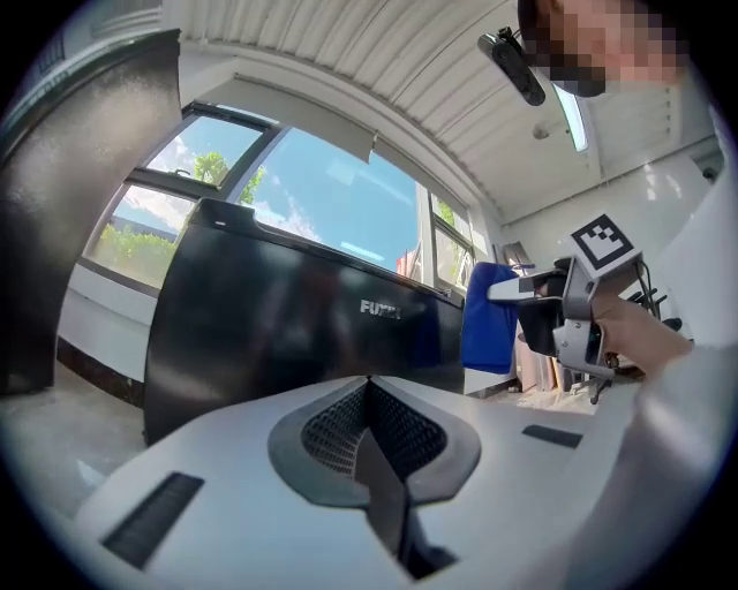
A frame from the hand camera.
Question: What's the range from the camera to point (367, 209) in mm?
Answer: 1581 millimetres, roughly.

Question: Compare point (384, 151) with the blue cloth at pixel (490, 317): which one is closer to the camera?
Answer: The blue cloth at pixel (490, 317).

Question: In the actual world, point (367, 209) is how far from the blue cloth at pixel (490, 317) in mm?
Answer: I'd say 1616 millimetres.

Question: What's the depth of point (479, 188) in this frame in mm?
Answer: Depth: 2216 millimetres.

Question: What's the camera depth reading for point (220, 372) in mm?
Answer: It's about 106 millimetres away.

